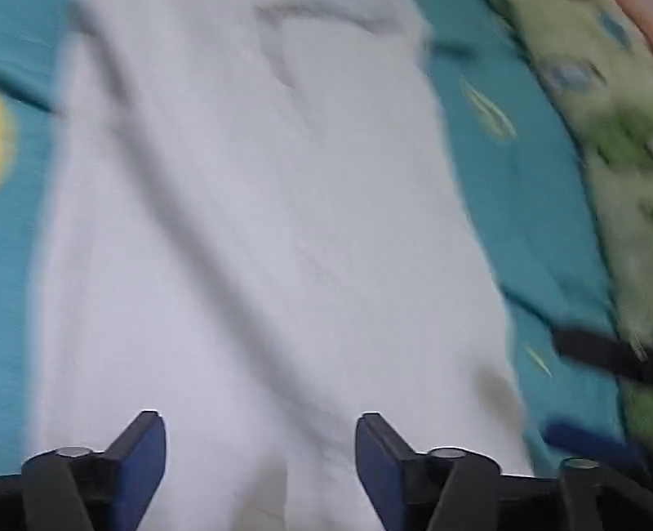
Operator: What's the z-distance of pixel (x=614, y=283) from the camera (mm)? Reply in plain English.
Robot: Seen from the camera, pixel (x=614, y=283) lies at a depth of 536 mm.
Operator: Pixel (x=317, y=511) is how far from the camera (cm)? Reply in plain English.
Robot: Pixel (x=317, y=511) appears at a camera distance of 22.2 cm.
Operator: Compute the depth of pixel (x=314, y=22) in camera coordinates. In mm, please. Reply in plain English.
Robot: Measured from the camera, pixel (x=314, y=22) is 390 mm away.
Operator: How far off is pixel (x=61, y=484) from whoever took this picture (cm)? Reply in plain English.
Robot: Measured from the camera, pixel (x=61, y=484) is 8.4 cm away.
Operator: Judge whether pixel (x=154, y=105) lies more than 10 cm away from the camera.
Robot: Yep.
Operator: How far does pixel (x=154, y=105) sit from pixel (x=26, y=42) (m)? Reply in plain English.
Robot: The estimated distance from pixel (x=154, y=105) to pixel (x=26, y=42) is 0.077 m.
